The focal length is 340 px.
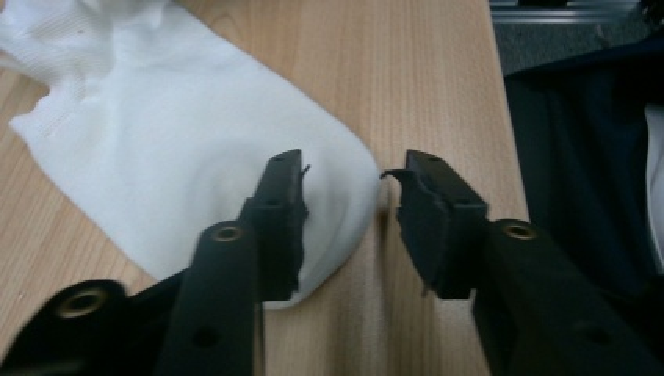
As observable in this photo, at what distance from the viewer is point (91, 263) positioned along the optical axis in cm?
11.1

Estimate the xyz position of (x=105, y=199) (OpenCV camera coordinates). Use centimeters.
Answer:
(-7.2, 0.4, 10.7)

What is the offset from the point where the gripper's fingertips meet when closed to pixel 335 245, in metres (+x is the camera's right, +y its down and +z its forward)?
(-0.004, 0.021, -0.011)

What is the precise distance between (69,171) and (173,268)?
0.053 meters

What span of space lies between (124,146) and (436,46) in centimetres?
12.4

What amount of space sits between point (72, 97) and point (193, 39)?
1.94 inches

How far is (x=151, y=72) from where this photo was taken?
0.128 metres

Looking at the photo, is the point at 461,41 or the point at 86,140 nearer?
the point at 86,140

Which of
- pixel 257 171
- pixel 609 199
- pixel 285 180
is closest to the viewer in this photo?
pixel 285 180

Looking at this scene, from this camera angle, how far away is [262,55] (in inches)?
5.68

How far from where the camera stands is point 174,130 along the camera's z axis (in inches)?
4.51

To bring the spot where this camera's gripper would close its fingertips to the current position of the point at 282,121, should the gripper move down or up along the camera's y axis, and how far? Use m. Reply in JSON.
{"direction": "up", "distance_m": 0.018}

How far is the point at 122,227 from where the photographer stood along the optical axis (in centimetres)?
10.6

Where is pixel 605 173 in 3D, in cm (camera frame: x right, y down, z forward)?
(15.2, -0.8, 18.8)

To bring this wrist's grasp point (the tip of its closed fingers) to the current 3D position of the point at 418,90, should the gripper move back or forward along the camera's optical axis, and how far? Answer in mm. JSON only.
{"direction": "forward", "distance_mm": 24}

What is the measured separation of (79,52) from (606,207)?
257mm

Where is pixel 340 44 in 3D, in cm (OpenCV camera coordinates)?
(0.4, -6.1, 14.4)

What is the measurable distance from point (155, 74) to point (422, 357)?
132 mm

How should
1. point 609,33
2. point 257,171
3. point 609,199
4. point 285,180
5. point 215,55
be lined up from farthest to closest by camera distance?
point 609,33 > point 609,199 > point 215,55 > point 257,171 > point 285,180

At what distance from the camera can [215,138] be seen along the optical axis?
11.3 centimetres

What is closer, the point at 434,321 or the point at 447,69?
the point at 434,321

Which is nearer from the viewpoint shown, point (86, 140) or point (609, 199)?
point (86, 140)

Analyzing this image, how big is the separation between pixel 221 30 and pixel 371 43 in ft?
0.223

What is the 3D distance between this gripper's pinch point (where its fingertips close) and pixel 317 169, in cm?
1.1

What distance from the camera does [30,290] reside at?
0.359ft

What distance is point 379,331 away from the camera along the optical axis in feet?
0.319

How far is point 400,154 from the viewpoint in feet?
0.396
